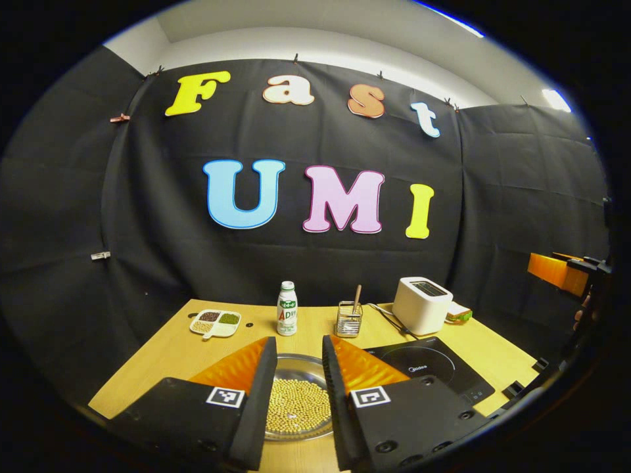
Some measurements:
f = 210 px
(1) Does the photo show a wooden counter?
Solution: yes
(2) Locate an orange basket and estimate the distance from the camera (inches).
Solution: not in this picture
